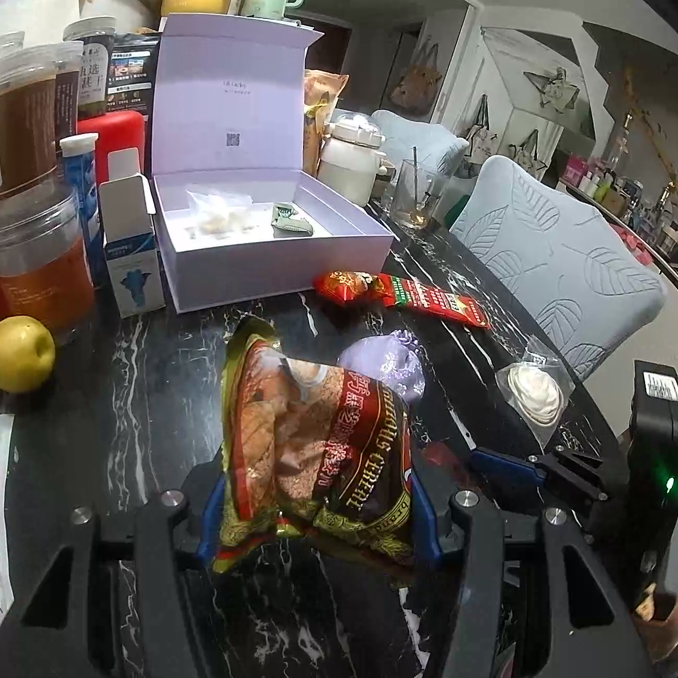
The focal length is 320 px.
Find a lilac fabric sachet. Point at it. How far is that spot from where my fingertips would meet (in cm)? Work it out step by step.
Where the fingertips would meet: at (314, 436), depth ~ 13.1 cm
Lilac fabric sachet: at (388, 359), depth ~ 20.8 cm
Forward = object depth - fingertip depth = 20.8 - 13.1 = 7.7 cm
Right of the fingertips ~ 4.8 cm
Down from the fingertips ~ -3.1 cm
Distance = sqrt(forward**2 + right**2 + down**2) = sqrt(7.7**2 + 4.8**2 + (-3.1)**2) = 9.6 cm
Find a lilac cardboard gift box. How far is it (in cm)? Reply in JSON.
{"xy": [228, 88], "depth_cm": 31.8}
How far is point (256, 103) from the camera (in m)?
0.349
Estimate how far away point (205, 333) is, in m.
0.245
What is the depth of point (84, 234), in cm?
20.4
